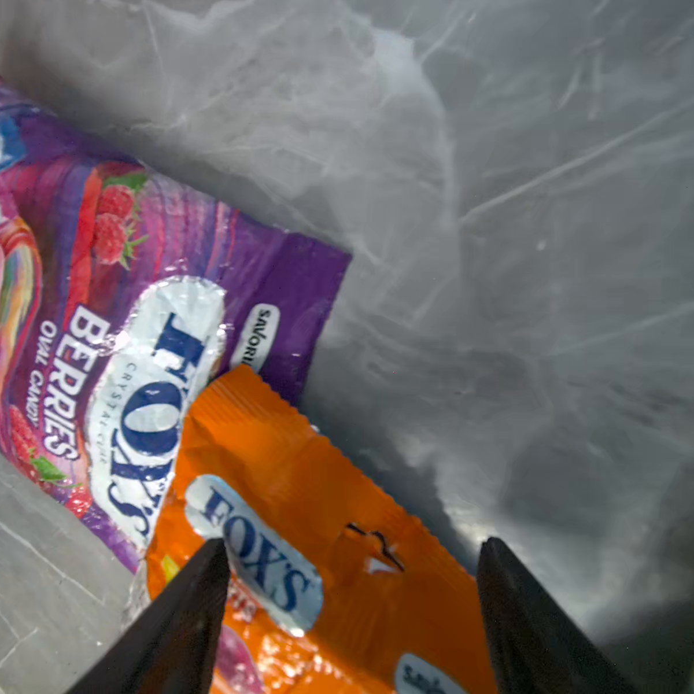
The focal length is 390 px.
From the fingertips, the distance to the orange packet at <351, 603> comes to 10 mm.
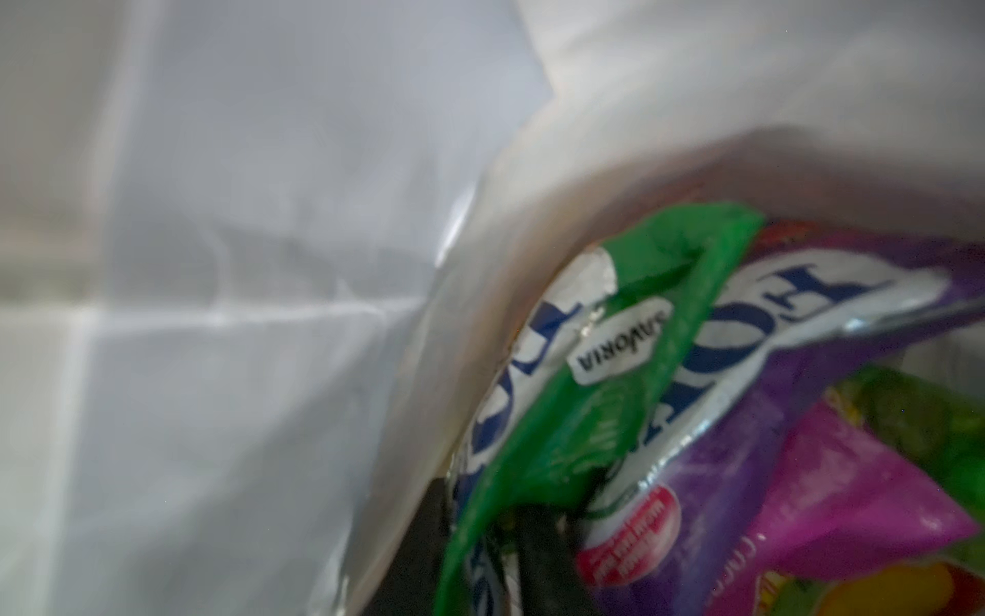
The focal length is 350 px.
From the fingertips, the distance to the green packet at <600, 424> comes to 39 mm.
